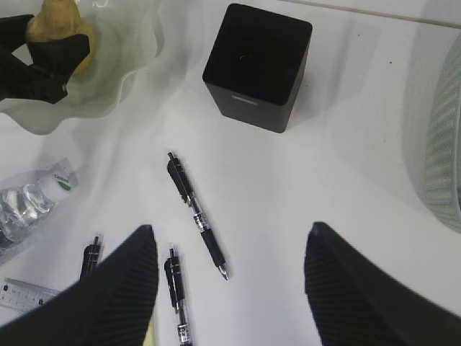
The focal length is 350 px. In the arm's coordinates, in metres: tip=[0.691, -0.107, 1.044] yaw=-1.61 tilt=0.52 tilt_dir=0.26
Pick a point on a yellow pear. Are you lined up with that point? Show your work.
Yellow pear: at (58, 21)
Going straight down, the gripper lands at: (264, 199)
Gap right in the image ≈ -0.192 m
Gap up in the image ≈ 0.173 m
Image right, in the arm's axes = (cos(yaw), sin(yaw)) = (cos(-1.61), sin(-1.61)) = (-0.039, -0.999)
Image up, in the arm's axes = (-sin(yaw), cos(yaw)) = (0.999, -0.039)
Move = gap right × image right + gap up × image up = -0.192 × (-0.039, -0.999) + 0.173 × (0.999, -0.039) = (0.180, 0.185) m
Goal = tip + move = (0.691, -0.107) + (0.180, 0.185) = (0.871, 0.078) m
Length of the move = √(0.180² + 0.185²) = 0.258 m
Lined up (within 0.02 m)? 0.258 ≥ 0.02, so no
